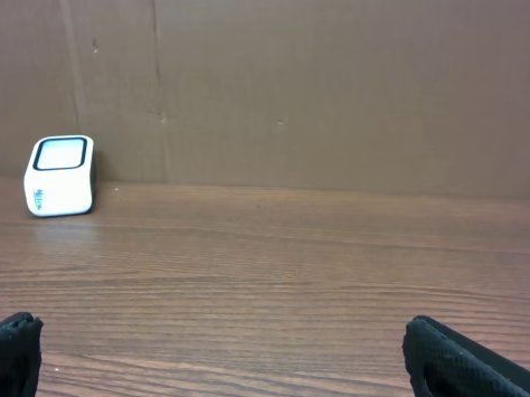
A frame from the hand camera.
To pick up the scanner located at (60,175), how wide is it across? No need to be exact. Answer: 10 centimetres wide.
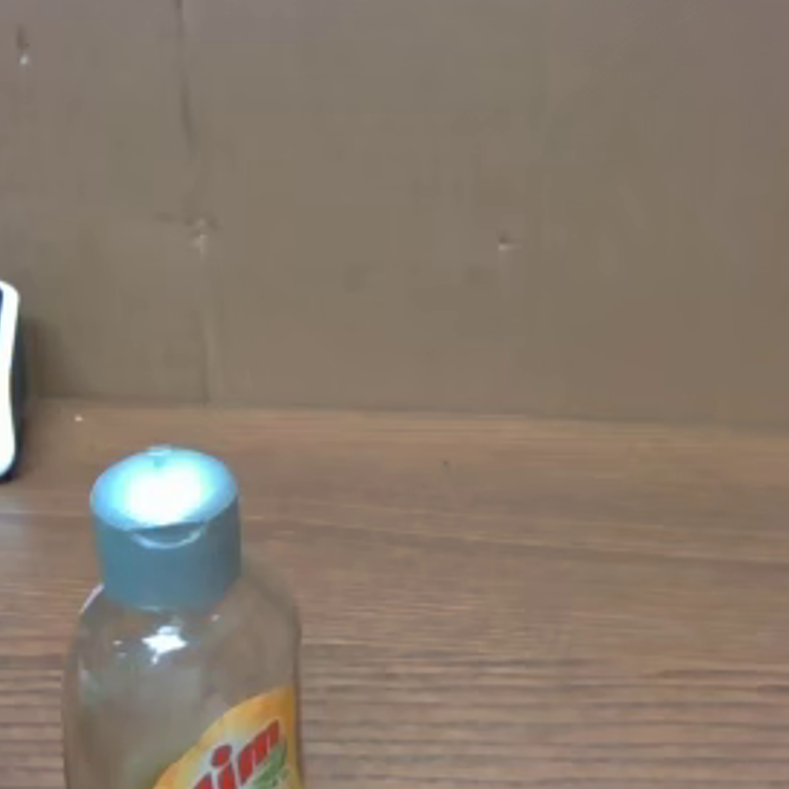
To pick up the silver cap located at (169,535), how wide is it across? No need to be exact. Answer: 3 centimetres wide.
